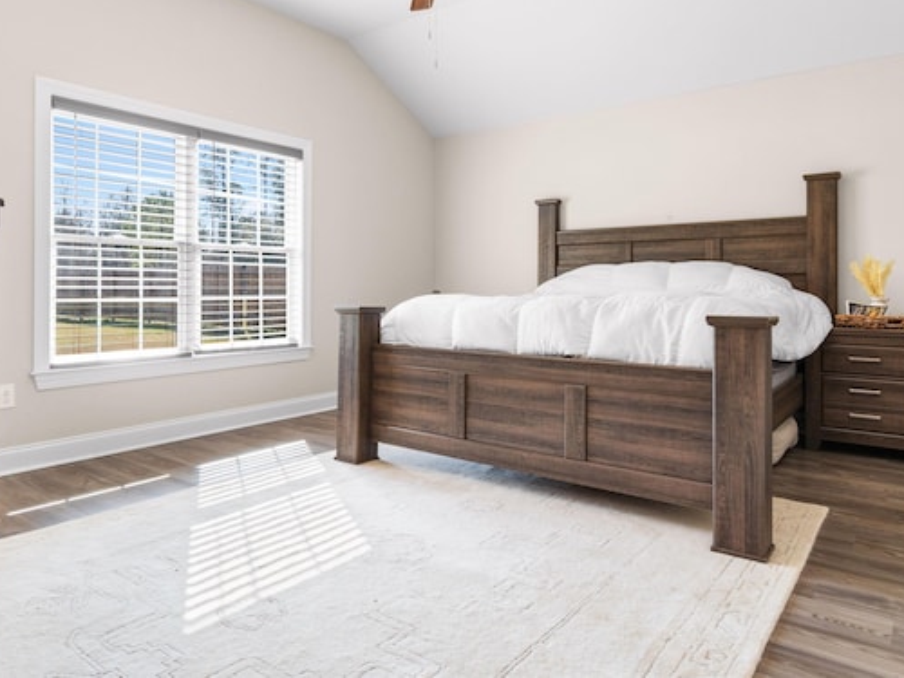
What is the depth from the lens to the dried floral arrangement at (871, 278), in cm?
353.5
